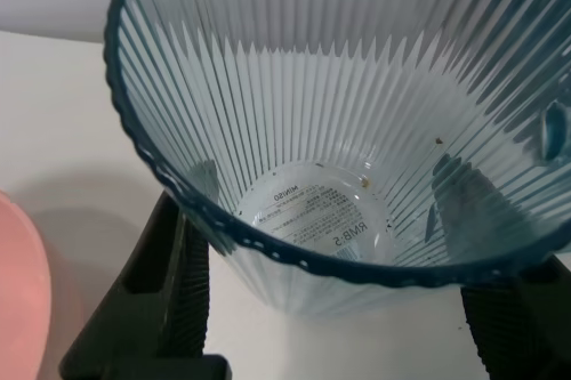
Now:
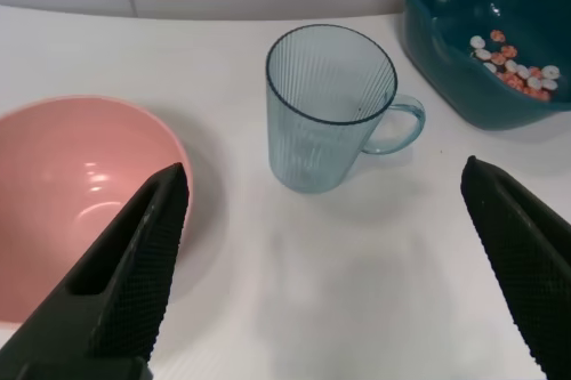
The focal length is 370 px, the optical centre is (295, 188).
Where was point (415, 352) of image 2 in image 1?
out of view
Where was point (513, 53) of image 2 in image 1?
out of view
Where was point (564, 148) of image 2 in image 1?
out of view
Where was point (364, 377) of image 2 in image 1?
out of view
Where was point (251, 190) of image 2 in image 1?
[218, 326]
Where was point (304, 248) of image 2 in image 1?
out of view
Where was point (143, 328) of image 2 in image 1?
on the gripper
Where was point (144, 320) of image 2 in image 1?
on the gripper
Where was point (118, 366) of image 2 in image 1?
on the gripper
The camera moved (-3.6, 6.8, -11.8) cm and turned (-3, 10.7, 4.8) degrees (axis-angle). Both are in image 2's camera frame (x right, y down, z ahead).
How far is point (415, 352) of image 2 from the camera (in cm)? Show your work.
In image 1: out of view, so can't triangulate
Depth by eye ≈ 26.5 cm
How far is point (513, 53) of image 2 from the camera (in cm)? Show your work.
In image 1: out of view, so can't triangulate
Depth by eye ≈ 41.1 cm
